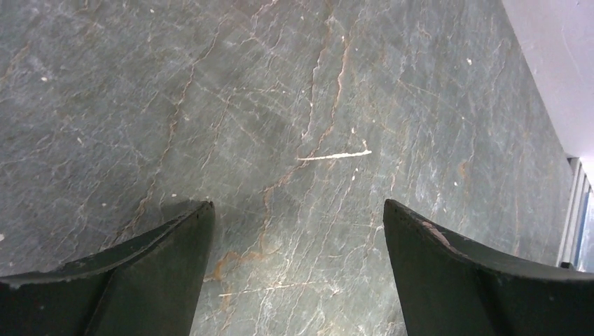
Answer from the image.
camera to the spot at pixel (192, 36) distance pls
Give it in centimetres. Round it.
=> 16 centimetres
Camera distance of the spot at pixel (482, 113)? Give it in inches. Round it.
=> 13 inches
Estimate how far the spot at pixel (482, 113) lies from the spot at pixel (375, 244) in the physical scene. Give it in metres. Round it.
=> 0.23 metres
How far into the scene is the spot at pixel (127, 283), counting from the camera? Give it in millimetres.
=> 73 millimetres
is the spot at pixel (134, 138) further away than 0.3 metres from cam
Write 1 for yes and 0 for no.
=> 0
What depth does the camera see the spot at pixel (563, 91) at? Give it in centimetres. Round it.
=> 46 centimetres
